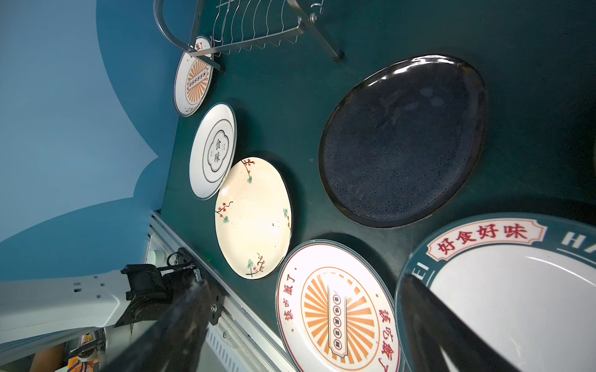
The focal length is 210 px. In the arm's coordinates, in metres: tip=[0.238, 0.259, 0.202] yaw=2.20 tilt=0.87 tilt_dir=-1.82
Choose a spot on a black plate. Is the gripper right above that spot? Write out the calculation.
Black plate: at (402, 138)
Where the gripper would land: (394, 238)
Error right in the image ≈ 0.020 m
Error up in the image ≈ 0.107 m
Image right, in the arm's axes = (cos(yaw), sin(yaw)) = (cos(2.20), sin(2.20)) = (-0.589, 0.808)
Image up, in the arm's axes = (-sin(yaw), cos(yaw)) = (-0.808, -0.589)
Move = error right × image right + error up × image up = 0.020 × (-0.589, 0.808) + 0.107 × (-0.808, -0.589) = (-0.098, -0.047) m
Target = tip + move = (0.238, 0.259) + (-0.098, -0.047) = (0.140, 0.212) m
Distance to move = √((-0.098)² + (-0.047)²) = 0.109 m
Lined up (within 0.02 m)? 0.109 ≥ 0.02, so no
